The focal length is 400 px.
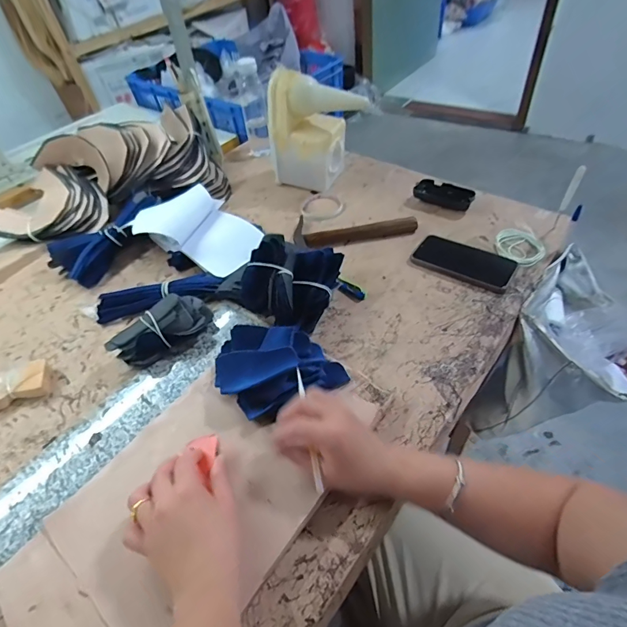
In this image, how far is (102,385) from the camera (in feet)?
1.80

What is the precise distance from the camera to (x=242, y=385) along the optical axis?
0.45 m

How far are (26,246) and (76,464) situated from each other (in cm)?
50.1

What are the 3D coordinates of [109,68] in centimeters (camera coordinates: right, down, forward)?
(-97.0, -116.1, 187.5)

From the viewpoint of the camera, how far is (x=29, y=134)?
2.06 m

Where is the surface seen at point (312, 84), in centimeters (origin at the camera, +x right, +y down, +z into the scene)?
(-0.3, -41.6, 71.8)

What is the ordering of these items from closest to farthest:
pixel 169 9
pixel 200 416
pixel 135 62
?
pixel 200 416, pixel 169 9, pixel 135 62

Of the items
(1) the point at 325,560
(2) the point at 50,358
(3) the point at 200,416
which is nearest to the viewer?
(1) the point at 325,560

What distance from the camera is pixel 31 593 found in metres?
0.37

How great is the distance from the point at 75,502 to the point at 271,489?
21.1 cm

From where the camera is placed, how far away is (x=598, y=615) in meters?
0.24

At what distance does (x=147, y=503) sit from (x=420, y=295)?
1.484ft

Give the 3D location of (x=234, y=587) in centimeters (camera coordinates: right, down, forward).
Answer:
(-6.4, 22.2, 32.0)

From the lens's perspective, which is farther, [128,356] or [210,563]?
[128,356]

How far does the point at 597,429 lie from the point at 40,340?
134.0 cm

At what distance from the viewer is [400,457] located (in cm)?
40.5

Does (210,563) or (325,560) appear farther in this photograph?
(325,560)

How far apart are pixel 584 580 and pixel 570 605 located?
116 millimetres

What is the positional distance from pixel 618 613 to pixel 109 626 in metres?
0.39

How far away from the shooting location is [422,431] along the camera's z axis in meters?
0.46

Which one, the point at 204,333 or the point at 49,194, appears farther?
the point at 49,194

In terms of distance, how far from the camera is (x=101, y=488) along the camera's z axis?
1.408 feet

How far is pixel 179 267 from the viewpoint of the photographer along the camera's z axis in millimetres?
693
